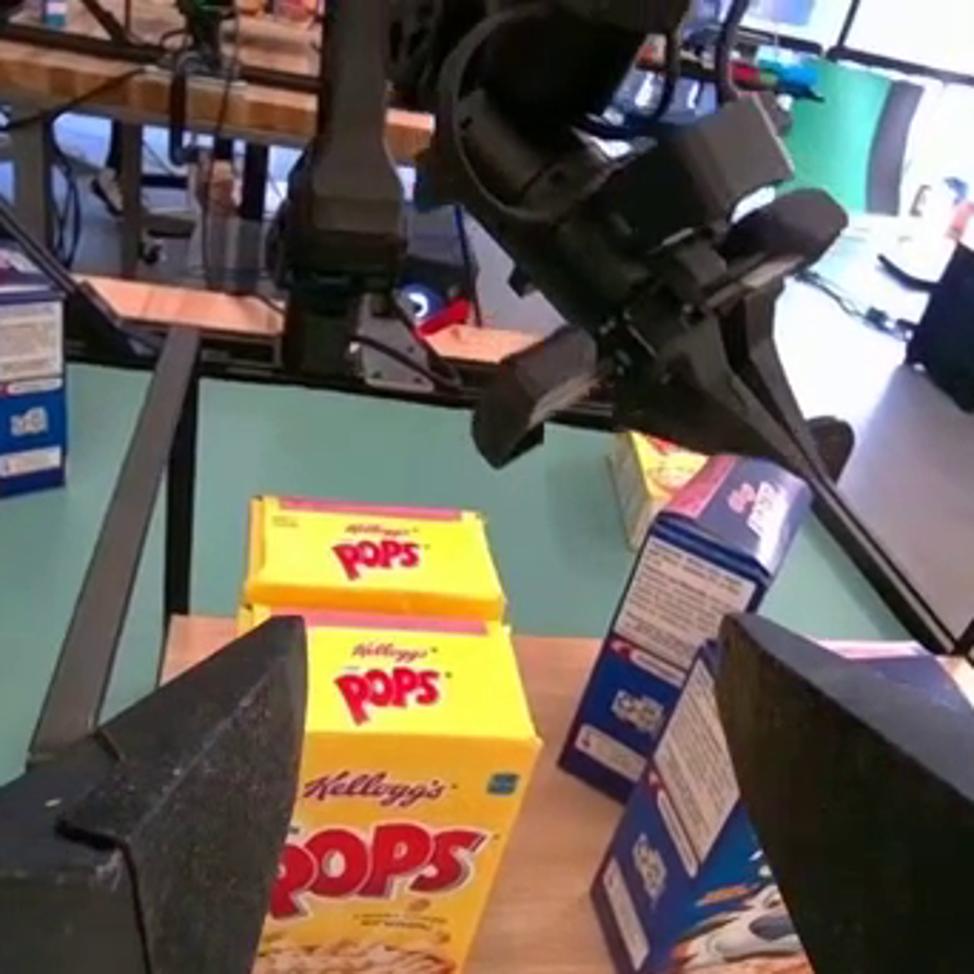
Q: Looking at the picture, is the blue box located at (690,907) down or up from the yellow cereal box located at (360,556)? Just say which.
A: down
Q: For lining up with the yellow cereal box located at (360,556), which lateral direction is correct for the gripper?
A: left
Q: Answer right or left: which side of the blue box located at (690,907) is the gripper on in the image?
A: left
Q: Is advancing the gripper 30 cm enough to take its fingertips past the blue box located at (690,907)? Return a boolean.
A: true
